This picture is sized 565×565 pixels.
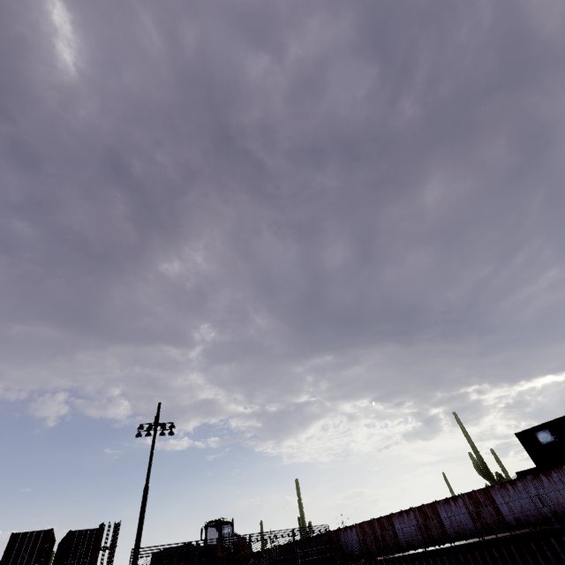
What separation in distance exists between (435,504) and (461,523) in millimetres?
1730

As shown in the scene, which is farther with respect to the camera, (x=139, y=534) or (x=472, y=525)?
(x=472, y=525)

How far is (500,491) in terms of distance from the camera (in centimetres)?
1783

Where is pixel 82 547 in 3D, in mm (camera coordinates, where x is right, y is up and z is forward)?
(-15627, -20733, 22078)

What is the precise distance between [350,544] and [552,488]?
16.3 metres

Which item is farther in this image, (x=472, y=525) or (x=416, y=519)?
(x=416, y=519)

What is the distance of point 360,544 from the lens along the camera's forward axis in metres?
23.4

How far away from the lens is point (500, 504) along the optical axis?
1606cm

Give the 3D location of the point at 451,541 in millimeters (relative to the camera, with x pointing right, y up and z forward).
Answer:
(11296, -17312, 18875)

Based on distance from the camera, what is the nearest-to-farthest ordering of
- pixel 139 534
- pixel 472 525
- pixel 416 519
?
pixel 139 534
pixel 472 525
pixel 416 519

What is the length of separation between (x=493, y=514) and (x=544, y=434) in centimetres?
743

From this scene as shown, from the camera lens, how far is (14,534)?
20.0 m

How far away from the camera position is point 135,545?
16.8 meters

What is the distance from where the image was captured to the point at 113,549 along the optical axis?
789cm

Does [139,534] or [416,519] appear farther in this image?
[416,519]

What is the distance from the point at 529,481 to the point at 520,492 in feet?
2.82

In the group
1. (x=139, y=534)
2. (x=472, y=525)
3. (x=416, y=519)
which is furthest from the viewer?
(x=416, y=519)

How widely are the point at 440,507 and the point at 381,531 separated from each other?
18.5ft

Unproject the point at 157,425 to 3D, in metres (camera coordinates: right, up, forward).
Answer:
(-9.46, -10.80, 21.39)

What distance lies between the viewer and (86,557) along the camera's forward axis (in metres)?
21.9

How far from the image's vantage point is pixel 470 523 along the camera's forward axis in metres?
18.5

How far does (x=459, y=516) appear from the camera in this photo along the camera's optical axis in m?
19.0

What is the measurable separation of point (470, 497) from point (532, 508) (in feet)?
10.9
